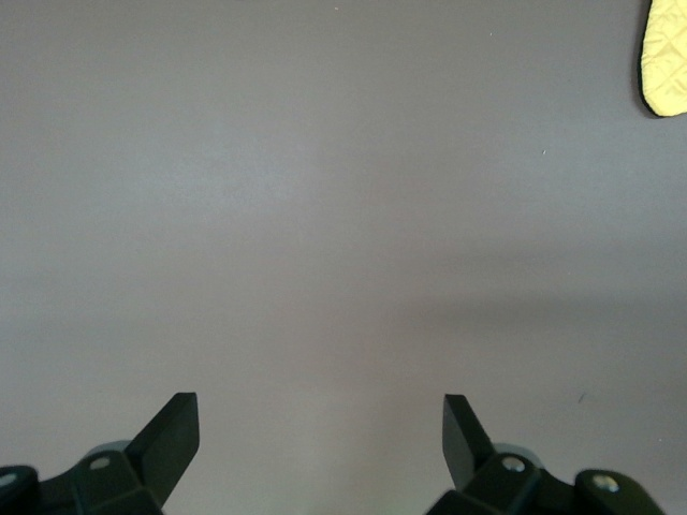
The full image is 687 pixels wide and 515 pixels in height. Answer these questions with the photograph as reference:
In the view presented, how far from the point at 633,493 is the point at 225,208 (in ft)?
1.954

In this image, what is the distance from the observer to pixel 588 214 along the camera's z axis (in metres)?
0.597

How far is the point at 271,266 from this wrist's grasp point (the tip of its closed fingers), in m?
0.477

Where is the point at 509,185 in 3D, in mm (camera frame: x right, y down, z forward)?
(234, -111, 596)

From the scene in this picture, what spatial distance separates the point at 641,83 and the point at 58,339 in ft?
3.096

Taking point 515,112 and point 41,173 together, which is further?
point 41,173

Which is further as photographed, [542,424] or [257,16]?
[542,424]

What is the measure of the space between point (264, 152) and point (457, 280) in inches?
13.40

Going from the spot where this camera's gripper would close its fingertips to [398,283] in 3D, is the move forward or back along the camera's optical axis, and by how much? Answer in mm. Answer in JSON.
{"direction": "forward", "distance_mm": 457}

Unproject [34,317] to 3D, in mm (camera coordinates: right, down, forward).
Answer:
(-496, 87, 655)

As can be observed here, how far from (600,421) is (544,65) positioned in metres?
0.535

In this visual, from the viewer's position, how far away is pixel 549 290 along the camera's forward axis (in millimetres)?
613

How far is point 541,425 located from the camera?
2.104 ft

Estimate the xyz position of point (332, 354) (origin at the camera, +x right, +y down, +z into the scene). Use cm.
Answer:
(-2.3, 14.2, 64.1)

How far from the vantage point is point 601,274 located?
60.7 centimetres

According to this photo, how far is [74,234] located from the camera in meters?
0.635

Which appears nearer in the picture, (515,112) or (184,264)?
(515,112)

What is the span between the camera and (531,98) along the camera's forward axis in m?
0.580

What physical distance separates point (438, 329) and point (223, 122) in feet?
1.447

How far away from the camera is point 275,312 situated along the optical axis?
0.636 m

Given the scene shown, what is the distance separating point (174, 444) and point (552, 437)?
670mm

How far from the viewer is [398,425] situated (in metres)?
0.651

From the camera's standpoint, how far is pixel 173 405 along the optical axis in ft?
0.464

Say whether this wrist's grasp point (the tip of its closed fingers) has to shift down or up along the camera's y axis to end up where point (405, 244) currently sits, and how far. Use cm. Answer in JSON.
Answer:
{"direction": "up", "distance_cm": 8.9}

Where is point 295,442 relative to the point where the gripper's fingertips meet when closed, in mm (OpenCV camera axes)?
(-71, 227, 499)
